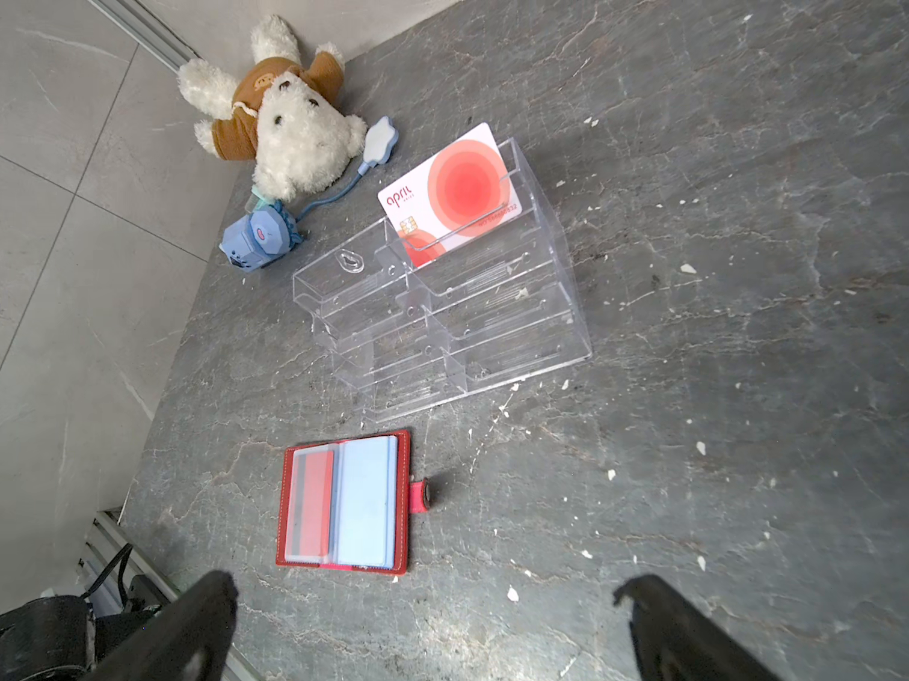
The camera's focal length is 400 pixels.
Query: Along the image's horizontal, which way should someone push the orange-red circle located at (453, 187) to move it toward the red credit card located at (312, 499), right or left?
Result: Left.
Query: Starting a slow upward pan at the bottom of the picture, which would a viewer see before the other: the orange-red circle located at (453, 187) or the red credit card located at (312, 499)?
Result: The red credit card.
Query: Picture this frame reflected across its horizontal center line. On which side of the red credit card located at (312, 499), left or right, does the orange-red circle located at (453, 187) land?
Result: Right.
